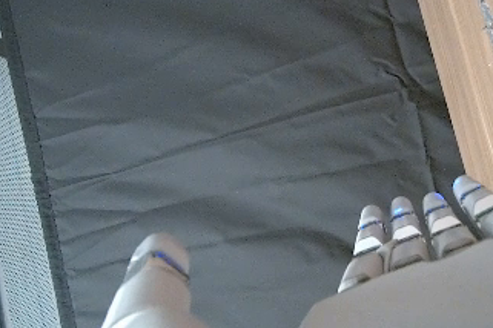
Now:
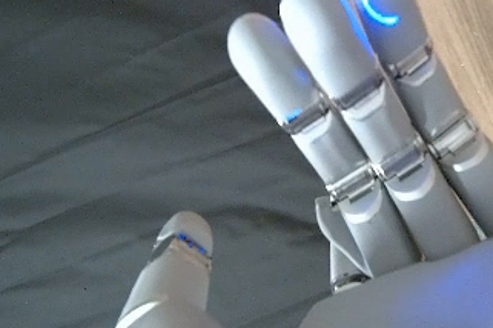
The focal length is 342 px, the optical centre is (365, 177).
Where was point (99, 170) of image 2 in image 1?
[205, 173]
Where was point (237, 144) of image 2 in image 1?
[325, 171]
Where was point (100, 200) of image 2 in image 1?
[201, 199]
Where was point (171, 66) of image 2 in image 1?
[280, 90]
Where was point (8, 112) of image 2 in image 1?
[149, 112]
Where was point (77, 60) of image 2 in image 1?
[207, 76]
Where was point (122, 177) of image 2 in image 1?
[222, 182]
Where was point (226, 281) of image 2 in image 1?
[292, 302]
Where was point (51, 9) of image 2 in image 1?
[196, 32]
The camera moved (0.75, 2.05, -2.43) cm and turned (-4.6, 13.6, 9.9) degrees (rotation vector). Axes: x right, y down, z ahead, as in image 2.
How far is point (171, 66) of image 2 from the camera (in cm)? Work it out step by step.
Same point in image 1: (280, 90)
Lens distortion: small, but non-square pixels can throw off triangulation
Depth ≈ 58.0 cm
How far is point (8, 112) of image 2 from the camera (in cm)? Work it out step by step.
Same point in image 1: (149, 112)
Lens distortion: small, but non-square pixels can throw off triangulation
Depth ≈ 56.4 cm
